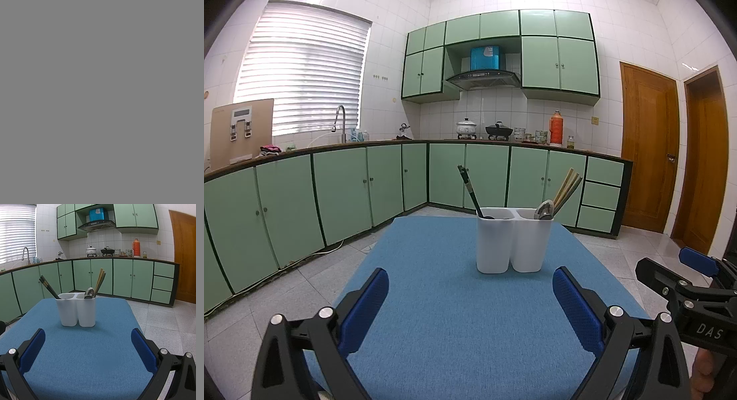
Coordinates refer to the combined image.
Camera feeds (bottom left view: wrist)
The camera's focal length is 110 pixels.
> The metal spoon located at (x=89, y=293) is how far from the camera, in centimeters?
36.2
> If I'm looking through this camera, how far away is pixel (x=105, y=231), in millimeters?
2012
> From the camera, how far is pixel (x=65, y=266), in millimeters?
1986
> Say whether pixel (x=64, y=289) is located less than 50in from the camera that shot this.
No.
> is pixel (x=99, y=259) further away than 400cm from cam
No.
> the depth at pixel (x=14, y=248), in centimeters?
131.9
